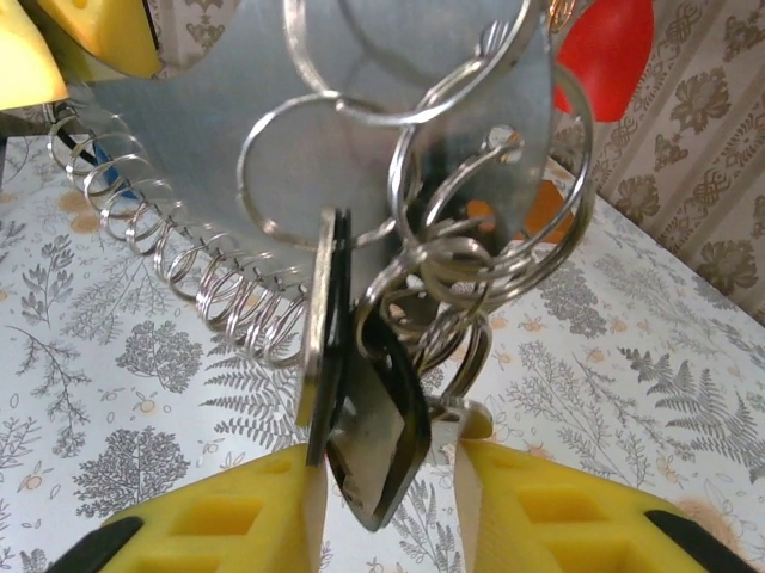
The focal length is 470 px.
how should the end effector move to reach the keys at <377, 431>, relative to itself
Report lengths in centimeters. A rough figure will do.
To get to the keys at <377, 431>: 0 centimetres left, 2 centimetres up and 1 centimetre back.

